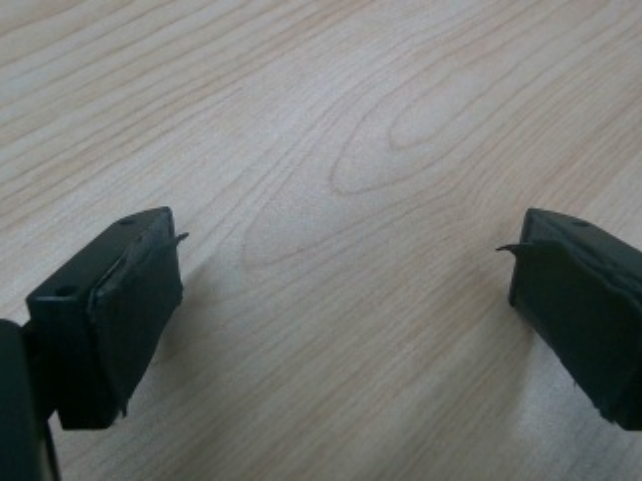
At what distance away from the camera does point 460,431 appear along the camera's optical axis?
0.301 feet

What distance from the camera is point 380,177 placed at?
0.380 ft

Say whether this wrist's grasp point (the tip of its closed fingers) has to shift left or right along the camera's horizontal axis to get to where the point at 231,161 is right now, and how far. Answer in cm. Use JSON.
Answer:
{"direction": "left", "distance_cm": 3.2}

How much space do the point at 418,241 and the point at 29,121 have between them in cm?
11.4

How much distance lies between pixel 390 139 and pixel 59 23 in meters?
0.115

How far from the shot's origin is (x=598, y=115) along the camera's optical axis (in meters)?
0.127

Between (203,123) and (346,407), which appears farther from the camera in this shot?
(203,123)

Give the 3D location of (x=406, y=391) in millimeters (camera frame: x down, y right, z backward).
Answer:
(33, 18, -95)

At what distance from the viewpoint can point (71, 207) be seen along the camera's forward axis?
0.111 m

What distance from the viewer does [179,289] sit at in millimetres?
99

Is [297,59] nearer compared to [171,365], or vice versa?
[171,365]

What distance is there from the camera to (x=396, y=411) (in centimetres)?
9.3

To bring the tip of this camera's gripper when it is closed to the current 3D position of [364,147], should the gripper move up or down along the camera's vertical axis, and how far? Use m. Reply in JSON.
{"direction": "up", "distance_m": 0.032}

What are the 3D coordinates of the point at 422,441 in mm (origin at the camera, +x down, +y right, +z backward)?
(42, 21, -91)

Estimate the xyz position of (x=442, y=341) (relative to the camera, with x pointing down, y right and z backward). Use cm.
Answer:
(2.3, 2.8, -9.9)

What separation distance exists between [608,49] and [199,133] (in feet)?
0.427

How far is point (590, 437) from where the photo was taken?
0.303 feet

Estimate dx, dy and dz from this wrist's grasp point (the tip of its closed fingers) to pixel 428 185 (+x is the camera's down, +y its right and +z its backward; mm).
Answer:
(-21, 20, -3)

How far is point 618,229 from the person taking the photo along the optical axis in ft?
0.369

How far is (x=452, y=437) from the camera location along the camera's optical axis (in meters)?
0.091

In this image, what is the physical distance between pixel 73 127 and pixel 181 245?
0.051 m

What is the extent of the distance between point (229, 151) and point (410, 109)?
0.053m

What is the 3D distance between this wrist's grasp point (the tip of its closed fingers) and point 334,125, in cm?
4.1

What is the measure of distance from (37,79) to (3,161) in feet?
0.098
